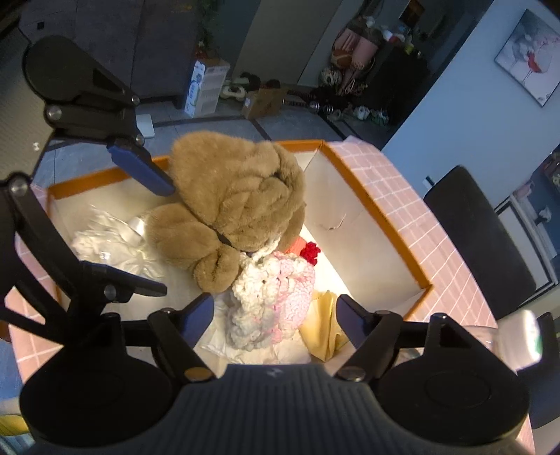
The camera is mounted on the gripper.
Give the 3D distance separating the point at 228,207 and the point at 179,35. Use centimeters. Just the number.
150.1

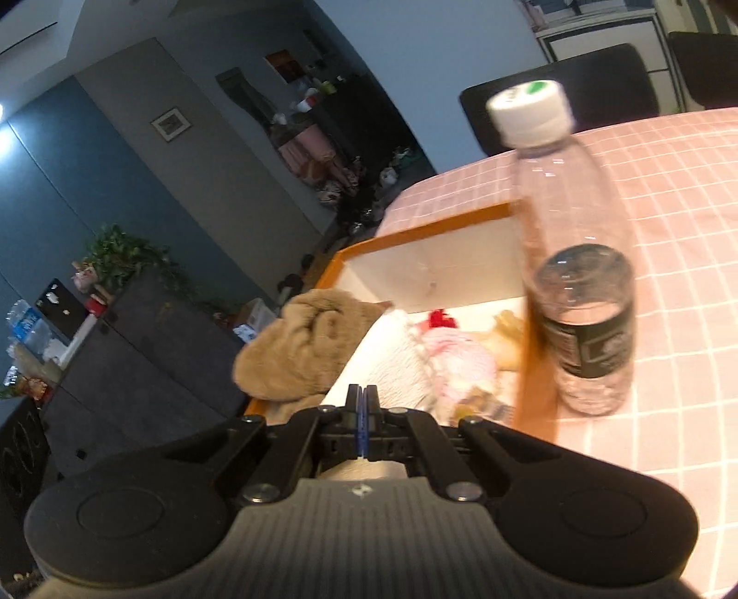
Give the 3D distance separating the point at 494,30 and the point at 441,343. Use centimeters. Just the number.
178.1

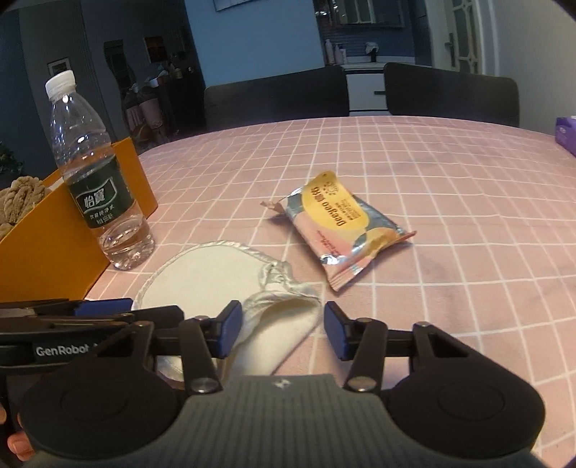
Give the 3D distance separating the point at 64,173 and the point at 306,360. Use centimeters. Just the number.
26.7

